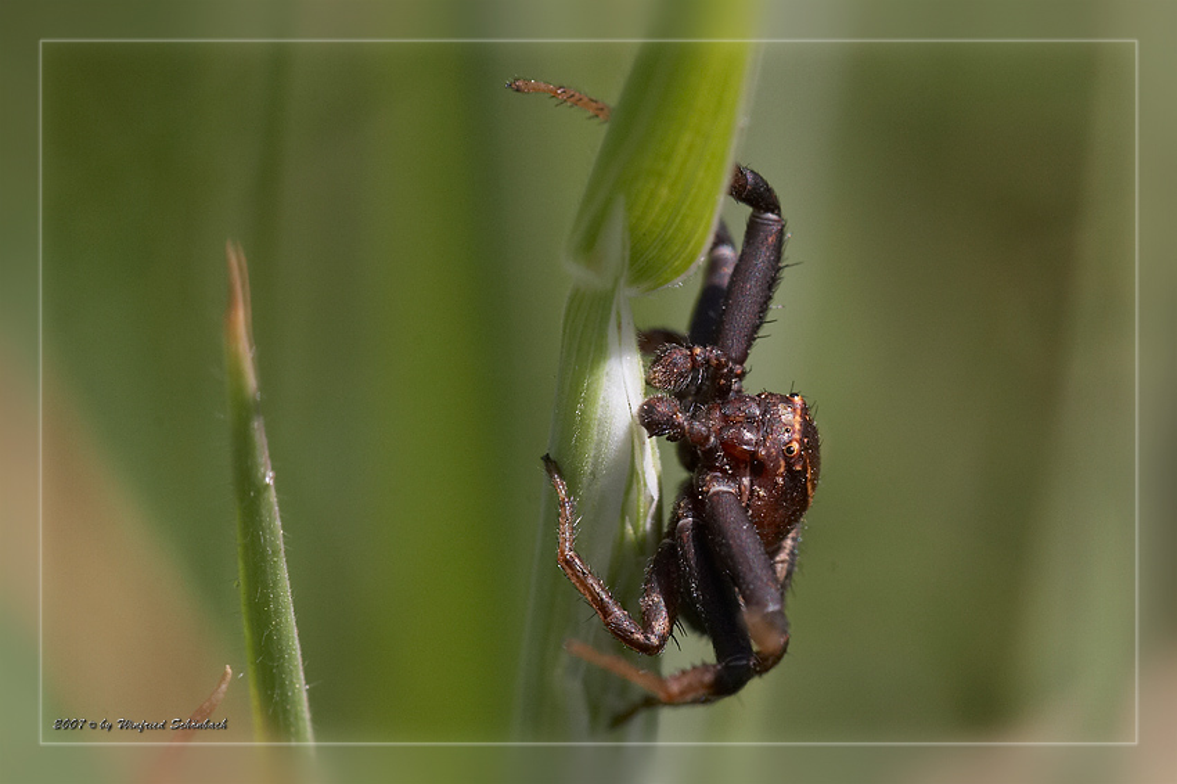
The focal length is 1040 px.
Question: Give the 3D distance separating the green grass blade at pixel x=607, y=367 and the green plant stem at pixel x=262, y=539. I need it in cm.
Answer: 0.7 cm

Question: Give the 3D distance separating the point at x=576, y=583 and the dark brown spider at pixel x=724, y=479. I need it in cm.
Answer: 0.5 cm

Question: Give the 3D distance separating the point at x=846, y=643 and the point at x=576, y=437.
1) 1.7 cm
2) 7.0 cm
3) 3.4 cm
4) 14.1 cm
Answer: 1) 1.7 cm

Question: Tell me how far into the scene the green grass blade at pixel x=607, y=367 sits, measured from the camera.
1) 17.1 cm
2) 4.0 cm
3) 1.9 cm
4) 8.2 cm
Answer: 3) 1.9 cm

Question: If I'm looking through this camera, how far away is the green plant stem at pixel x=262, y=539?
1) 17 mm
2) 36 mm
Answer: 1) 17 mm

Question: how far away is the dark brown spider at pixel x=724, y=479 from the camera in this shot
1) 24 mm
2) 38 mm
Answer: 1) 24 mm

